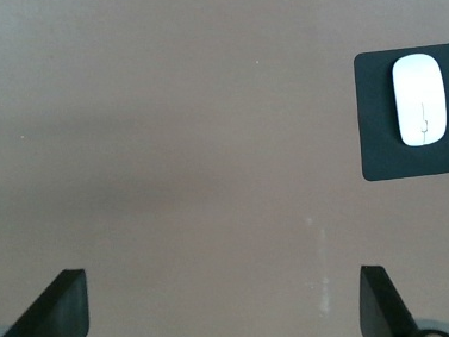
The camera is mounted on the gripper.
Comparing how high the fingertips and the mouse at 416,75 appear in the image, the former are lower.
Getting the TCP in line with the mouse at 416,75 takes 20.1 cm right and 5.9 cm up.
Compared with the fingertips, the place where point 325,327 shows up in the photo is lower.
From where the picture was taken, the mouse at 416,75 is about 54.9 cm away.
